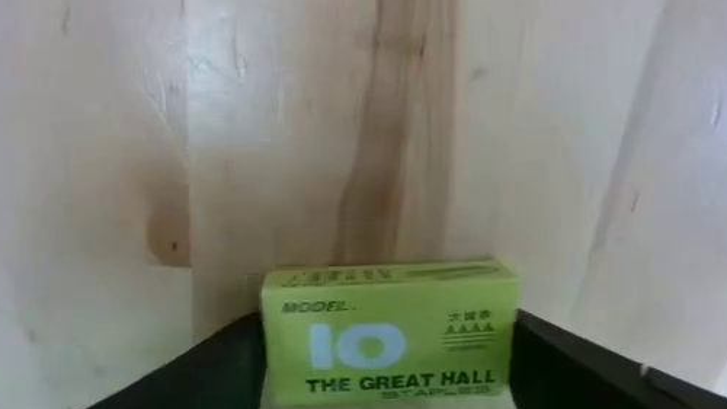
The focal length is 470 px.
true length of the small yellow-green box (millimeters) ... 49
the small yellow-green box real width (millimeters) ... 28
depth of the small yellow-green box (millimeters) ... 94
